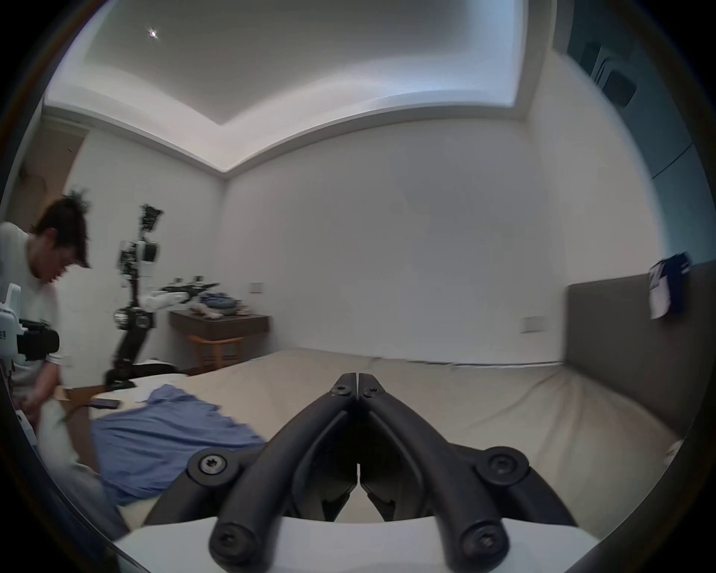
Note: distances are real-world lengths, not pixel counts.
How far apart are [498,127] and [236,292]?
2893 mm

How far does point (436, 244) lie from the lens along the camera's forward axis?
4.190 ft

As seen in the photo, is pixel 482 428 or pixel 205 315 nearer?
pixel 482 428

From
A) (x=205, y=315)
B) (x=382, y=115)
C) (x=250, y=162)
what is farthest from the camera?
(x=250, y=162)

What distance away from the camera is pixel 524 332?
1019mm

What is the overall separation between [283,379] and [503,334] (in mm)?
1292

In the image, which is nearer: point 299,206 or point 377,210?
point 377,210

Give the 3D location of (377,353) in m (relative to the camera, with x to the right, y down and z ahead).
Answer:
(0.133, 0.463, 1.419)

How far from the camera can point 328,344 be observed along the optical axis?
1580 millimetres

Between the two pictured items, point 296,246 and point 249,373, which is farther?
point 296,246

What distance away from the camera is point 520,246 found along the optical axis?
1050mm

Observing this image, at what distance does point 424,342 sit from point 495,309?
0.50m

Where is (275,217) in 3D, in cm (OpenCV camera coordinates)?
(-79.6, -66.2, 186.1)

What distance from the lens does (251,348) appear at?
182.4 cm

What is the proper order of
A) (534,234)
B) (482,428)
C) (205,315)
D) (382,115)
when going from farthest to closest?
(205,315), (382,115), (534,234), (482,428)

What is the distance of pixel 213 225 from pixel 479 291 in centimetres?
264.3

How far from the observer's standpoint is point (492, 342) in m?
1.10

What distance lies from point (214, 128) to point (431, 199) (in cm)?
229.4

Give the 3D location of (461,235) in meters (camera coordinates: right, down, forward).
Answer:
(0.655, -0.321, 1.210)

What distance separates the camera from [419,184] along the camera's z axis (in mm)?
1328

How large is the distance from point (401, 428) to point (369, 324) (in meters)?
1.40

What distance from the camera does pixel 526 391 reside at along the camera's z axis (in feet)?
2.16

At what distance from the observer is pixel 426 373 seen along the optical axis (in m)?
1.06
